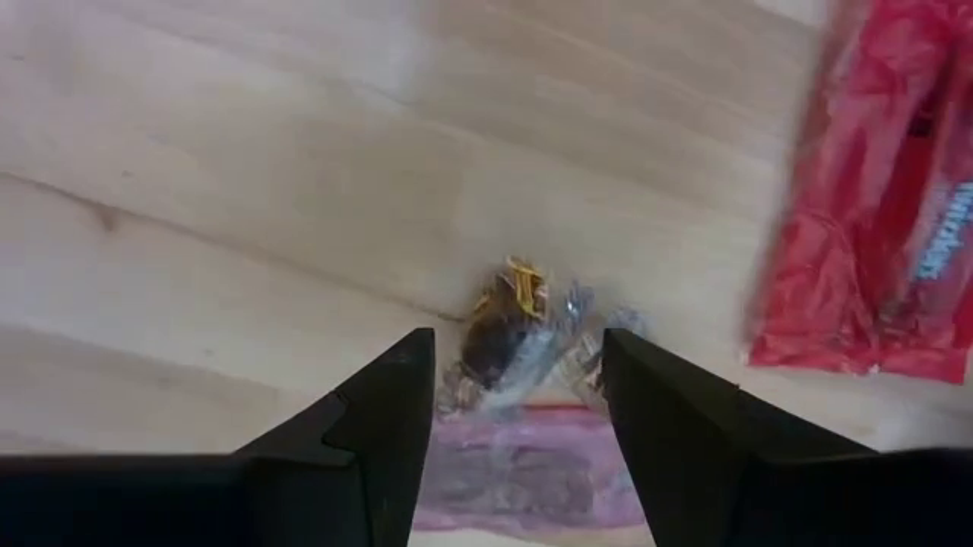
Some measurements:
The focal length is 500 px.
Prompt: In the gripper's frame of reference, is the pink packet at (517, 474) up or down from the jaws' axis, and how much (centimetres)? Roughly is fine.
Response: down: 6 cm

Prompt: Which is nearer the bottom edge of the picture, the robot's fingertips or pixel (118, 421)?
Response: pixel (118, 421)

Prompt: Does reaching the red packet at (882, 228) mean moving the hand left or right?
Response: right

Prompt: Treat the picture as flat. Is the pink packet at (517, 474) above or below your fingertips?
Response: below

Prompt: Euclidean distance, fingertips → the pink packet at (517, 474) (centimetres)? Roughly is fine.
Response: ~7 cm

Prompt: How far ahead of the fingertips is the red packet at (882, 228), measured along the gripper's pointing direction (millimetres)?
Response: ~19 mm

